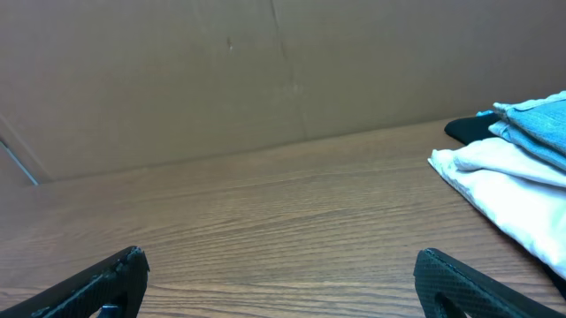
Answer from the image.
Operator: How far is the spot at pixel column 472, row 90 from where the picture was taken?
Robot: 21.3in
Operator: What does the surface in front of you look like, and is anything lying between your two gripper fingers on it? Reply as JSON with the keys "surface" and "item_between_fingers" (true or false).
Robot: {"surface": "brown with a wood-grain pattern", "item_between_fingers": false}
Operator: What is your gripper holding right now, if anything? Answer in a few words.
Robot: Nothing, it's empty
Operator: closest to cam between the spot at column 512, row 180 and the brown cardboard wall at column 221, row 71?
Robot: The spot at column 512, row 180
Operator: Give me the depth of the spot at column 539, row 124.
Robot: 13.3in
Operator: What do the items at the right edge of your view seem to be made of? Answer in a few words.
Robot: Fabric
